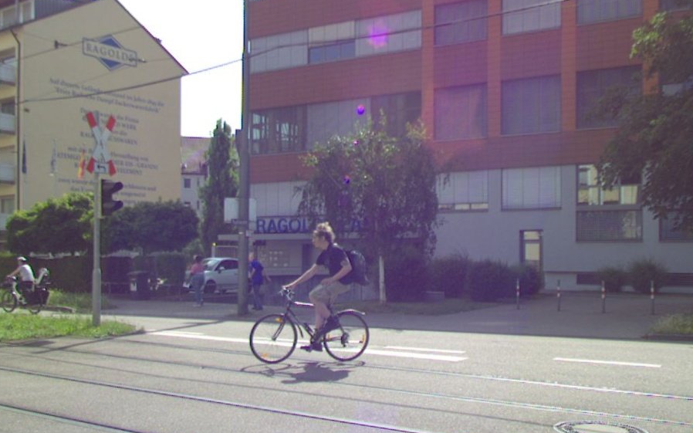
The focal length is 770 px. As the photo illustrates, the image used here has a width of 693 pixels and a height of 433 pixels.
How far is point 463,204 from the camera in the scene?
128 feet

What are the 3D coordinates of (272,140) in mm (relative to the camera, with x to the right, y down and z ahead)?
(-4469, -4501, 46911)

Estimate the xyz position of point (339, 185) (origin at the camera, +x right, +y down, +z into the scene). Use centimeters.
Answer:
(-21, -91, 2388)

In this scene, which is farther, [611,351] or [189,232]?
[189,232]

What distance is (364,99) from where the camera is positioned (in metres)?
42.0

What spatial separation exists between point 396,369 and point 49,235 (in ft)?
79.4

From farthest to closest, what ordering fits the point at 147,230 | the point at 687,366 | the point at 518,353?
the point at 147,230 > the point at 518,353 > the point at 687,366

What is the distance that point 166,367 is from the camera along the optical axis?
10505 mm

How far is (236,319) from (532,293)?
48.5 ft

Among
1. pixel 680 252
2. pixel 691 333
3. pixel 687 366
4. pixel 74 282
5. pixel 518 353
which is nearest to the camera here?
pixel 687 366

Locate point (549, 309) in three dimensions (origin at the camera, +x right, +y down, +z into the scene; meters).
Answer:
(6.58, 2.94, 25.07)

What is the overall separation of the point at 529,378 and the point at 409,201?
549 inches

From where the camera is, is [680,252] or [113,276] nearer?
[113,276]

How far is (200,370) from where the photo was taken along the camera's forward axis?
10110 mm

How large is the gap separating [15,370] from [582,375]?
7.41 meters

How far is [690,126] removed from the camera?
69.6 feet

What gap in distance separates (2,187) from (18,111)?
4.36m

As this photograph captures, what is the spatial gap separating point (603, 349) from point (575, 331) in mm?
3849

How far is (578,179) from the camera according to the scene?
36566 mm

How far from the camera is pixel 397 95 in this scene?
41.1 meters

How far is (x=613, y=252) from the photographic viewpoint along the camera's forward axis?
35459mm

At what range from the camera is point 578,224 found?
120 ft

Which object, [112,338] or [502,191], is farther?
[502,191]
